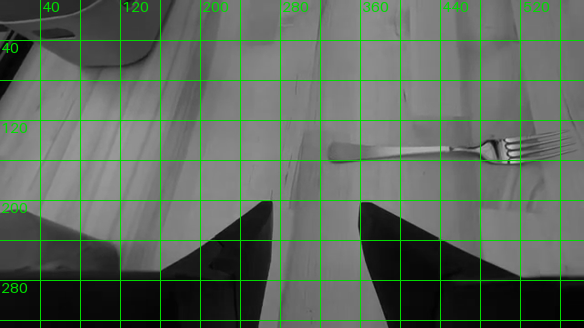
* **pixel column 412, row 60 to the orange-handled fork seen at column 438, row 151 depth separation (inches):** 1.6
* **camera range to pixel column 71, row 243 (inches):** 8.4
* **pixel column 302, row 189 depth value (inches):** 9.7
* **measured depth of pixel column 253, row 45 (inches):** 12.5
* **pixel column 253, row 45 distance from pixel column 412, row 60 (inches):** 6.5
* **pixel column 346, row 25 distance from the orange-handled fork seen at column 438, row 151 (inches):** 6.5
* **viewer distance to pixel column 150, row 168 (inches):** 11.1
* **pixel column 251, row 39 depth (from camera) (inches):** 12.7
